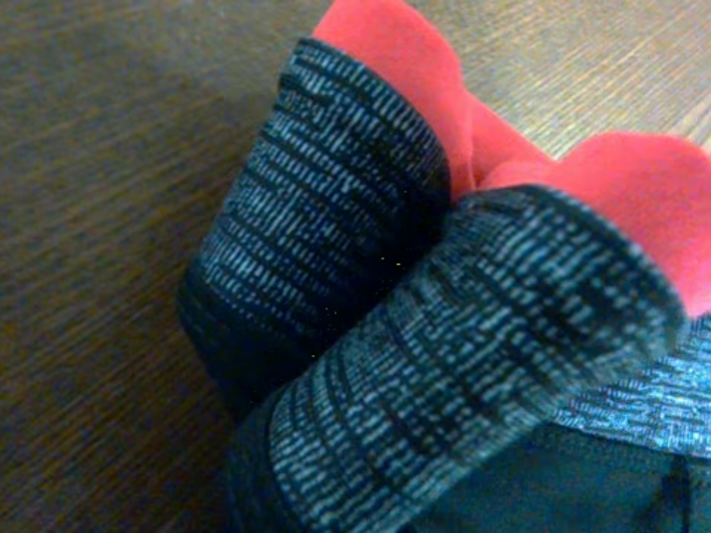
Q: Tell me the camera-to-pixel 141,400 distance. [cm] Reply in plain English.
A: 8.8 cm, roughly.
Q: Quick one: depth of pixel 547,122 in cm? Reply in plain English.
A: About 16.8 cm.
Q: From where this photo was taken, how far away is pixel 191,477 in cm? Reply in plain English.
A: Somewhere near 9.3 cm.
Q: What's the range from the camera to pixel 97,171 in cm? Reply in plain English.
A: Around 8.5 cm.
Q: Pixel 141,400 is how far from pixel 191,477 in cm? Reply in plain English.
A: About 1.9 cm apart.
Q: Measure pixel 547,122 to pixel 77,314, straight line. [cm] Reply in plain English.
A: Around 15.5 cm.
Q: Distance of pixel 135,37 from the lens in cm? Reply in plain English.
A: Close to 9.0 cm.
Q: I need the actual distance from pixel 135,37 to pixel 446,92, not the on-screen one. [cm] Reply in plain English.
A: Roughly 6.1 cm.
